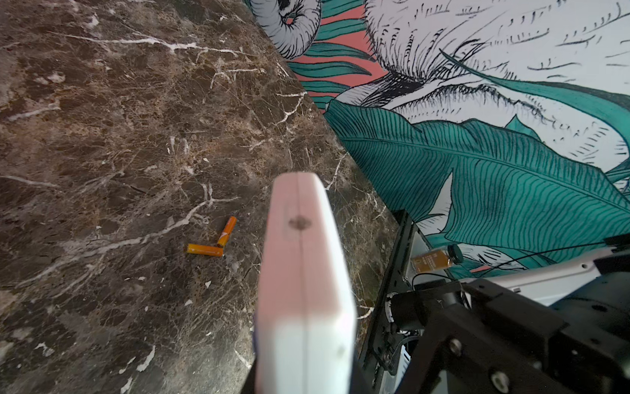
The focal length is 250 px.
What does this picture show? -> It shows a close-up view past a blurry pale object toward two small orange pieces on a brown marbled surface, with a leafy mural and black machinery to the side.
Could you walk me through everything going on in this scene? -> A blurry, pale, rounded object looms close to the camera over a brown marble-look surface, where two small orange pieces lie close together. Behind the surface is a colorful mural with large teal leaves, coral patches and white shapes drawn with black lines. Dark mechanical parts and a cable fill the lower right.
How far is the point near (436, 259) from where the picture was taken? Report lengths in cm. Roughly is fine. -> about 61 cm
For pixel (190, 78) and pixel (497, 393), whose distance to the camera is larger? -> pixel (190, 78)
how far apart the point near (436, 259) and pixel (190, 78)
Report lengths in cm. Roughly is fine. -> about 62 cm
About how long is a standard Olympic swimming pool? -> An Olympic swimming pool is 50 meters long.
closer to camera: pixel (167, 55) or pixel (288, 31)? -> pixel (167, 55)
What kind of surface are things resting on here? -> It's a dark brown, marble-patterned surface with pale veins running through it.
